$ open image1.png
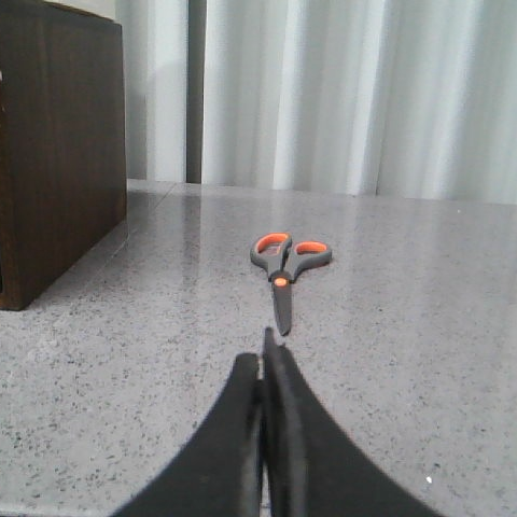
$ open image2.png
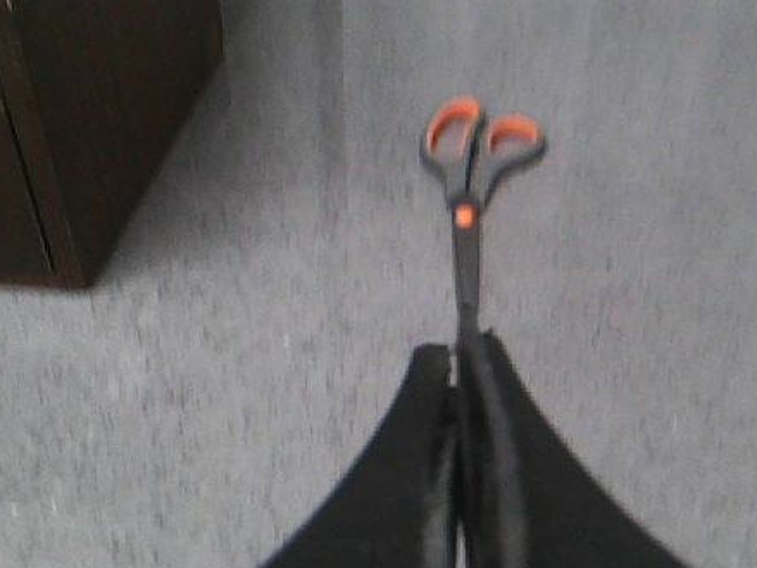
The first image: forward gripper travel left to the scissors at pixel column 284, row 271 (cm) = 32.3
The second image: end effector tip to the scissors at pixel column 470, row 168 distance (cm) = 39.7
